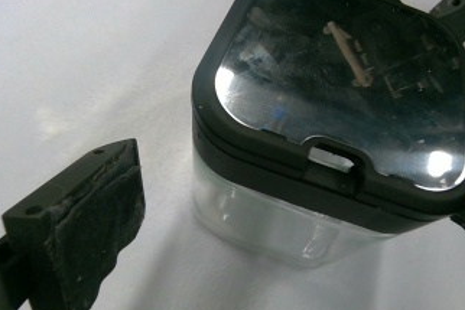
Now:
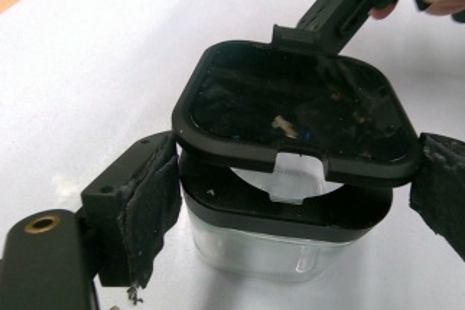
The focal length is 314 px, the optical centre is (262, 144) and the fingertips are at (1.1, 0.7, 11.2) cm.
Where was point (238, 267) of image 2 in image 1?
[237, 236]
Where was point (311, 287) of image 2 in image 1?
[316, 275]
